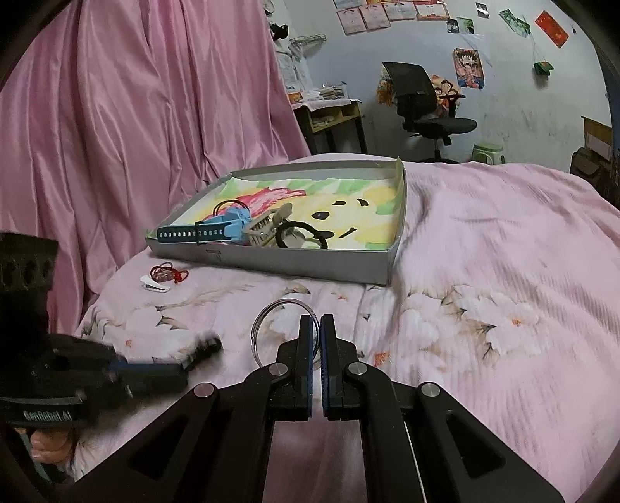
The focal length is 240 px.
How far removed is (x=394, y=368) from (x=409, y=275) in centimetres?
7.7

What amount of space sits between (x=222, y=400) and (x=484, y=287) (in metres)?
0.194

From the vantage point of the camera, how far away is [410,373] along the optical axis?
0.370 ft

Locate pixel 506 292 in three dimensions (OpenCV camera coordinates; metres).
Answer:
(0.158, 0.025, 0.144)

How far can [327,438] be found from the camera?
3.70 inches

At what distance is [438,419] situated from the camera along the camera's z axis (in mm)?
50

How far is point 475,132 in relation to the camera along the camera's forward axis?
139.6 cm

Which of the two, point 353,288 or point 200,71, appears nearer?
point 353,288

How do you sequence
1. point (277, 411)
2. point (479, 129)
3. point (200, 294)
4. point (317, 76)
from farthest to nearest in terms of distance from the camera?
point (317, 76)
point (479, 129)
point (200, 294)
point (277, 411)

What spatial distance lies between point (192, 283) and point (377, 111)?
2.066 m

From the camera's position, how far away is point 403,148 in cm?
177.9

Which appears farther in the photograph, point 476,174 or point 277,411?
point 476,174

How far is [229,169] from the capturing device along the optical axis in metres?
0.836

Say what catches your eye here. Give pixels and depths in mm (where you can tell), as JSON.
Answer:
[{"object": "black hair tie", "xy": [300, 234]}, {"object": "red string bracelet", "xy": [169, 273]}, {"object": "grey shallow box", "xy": [310, 267], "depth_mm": 205}, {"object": "pink curtain", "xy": [136, 116], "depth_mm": 453}, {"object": "office chair", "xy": [422, 101], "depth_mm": 1263}, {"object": "dark watch strap", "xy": [194, 233], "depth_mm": 221}]

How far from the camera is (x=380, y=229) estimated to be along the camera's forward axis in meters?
0.251

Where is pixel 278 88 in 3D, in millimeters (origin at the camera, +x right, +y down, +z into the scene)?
(-150, -791, 869)

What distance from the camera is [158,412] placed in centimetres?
10.7

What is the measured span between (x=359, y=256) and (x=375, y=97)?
2037 mm
